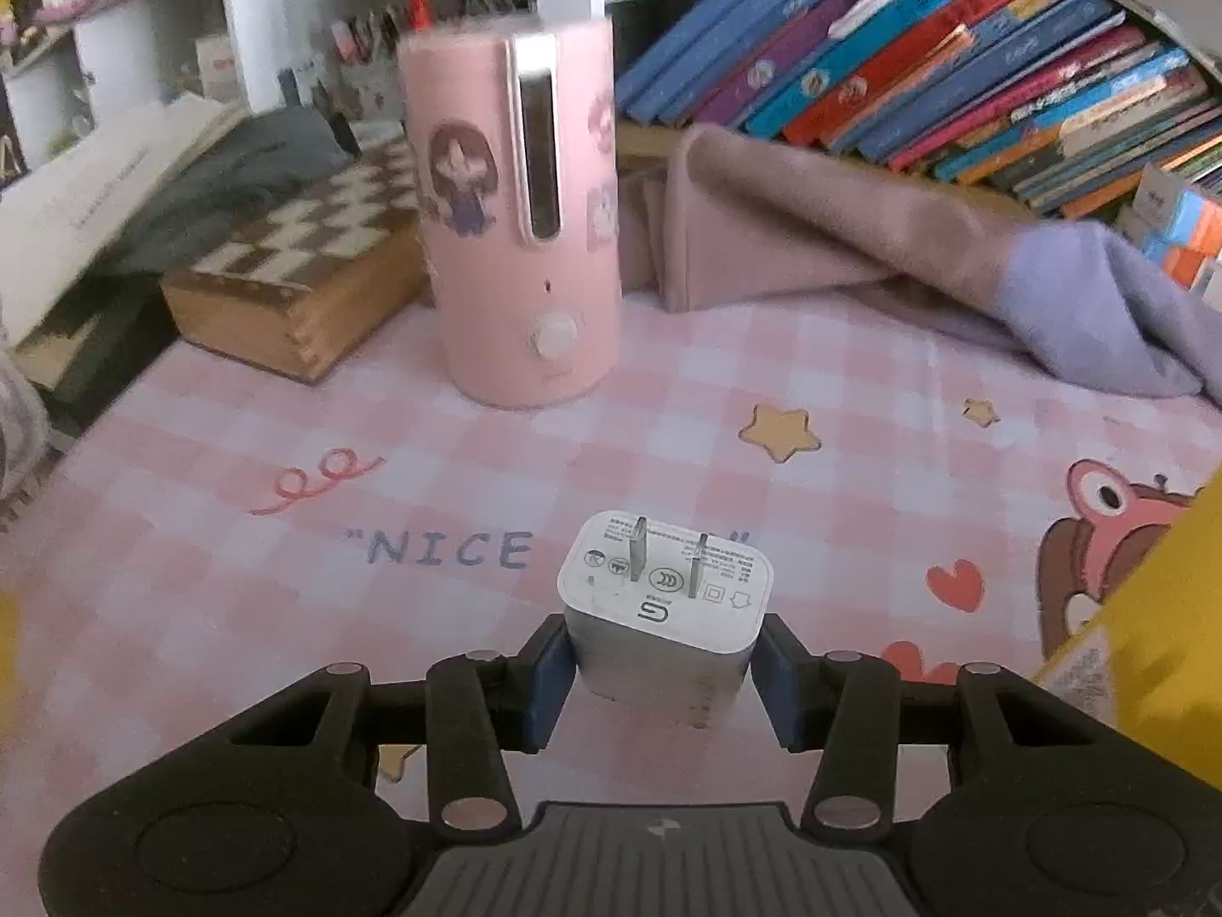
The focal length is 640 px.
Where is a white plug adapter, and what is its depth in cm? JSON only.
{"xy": [664, 604], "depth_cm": 11.8}
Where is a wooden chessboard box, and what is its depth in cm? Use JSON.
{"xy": [305, 281], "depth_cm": 27.4}
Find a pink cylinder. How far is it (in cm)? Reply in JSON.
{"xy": [508, 100], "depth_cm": 17.9}
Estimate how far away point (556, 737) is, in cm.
18.3
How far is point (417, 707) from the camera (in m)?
0.087
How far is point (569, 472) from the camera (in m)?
0.258
